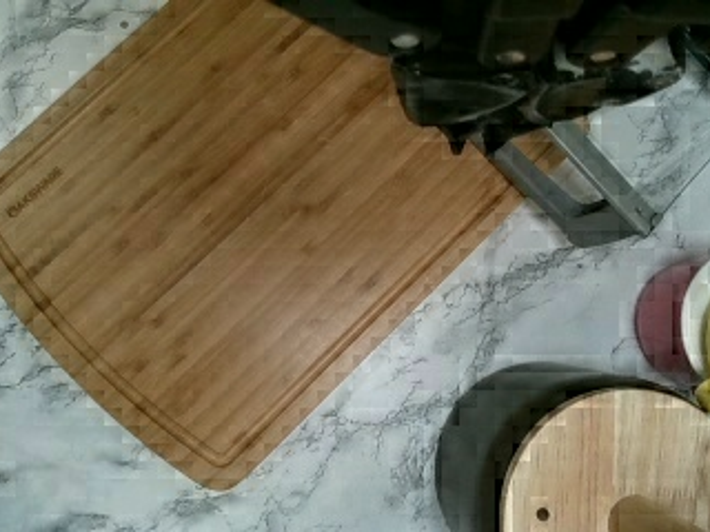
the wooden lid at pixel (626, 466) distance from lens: 37.1 centimeters
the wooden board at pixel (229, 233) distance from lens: 50.5 centimeters
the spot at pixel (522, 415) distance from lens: 39.6 centimeters
